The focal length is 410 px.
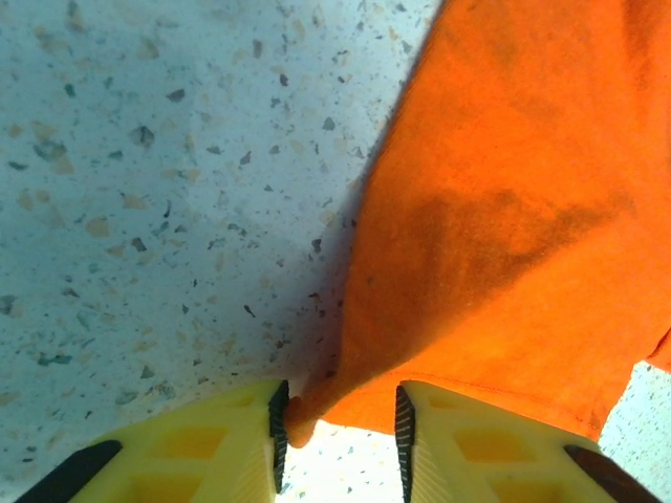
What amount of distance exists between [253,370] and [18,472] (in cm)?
4.7

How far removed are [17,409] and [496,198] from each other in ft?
0.386

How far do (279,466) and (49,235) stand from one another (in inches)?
2.39

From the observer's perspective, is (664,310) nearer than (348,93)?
No

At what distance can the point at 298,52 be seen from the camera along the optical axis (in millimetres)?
78

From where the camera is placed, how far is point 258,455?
64 mm

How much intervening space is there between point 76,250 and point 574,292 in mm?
148

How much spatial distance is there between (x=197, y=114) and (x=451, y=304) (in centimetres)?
7.8

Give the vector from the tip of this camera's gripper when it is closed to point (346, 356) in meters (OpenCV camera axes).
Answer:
(0.002, -0.007, 0.010)

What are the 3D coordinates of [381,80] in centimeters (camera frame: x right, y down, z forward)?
(1.0, -3.7, 8.8)

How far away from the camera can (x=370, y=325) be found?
0.339ft

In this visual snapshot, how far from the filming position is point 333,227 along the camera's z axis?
0.093 m

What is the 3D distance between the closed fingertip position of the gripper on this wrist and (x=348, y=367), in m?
0.012

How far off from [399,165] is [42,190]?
0.071 meters

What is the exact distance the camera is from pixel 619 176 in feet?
0.442

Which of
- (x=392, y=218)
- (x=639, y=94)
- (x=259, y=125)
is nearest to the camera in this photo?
(x=259, y=125)

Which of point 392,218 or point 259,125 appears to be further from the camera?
point 392,218

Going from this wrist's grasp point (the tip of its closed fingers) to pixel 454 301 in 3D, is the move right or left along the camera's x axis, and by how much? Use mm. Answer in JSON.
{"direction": "right", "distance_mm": 31}

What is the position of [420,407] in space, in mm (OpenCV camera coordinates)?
(16, 29, 74)

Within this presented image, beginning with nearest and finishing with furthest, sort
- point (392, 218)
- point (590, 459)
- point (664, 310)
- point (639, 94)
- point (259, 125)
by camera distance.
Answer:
point (590, 459) → point (259, 125) → point (392, 218) → point (639, 94) → point (664, 310)

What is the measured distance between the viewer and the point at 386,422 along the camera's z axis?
0.387ft

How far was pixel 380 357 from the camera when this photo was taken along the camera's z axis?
10.5cm

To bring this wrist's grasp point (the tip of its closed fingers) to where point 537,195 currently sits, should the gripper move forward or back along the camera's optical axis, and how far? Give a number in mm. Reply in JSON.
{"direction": "forward", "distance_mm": 27}

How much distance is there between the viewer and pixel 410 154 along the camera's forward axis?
0.317ft

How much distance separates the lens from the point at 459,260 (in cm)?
11.0

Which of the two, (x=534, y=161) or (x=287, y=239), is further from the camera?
(x=534, y=161)

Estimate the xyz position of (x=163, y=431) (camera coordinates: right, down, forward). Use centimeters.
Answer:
(-2.8, 3.0, 6.7)
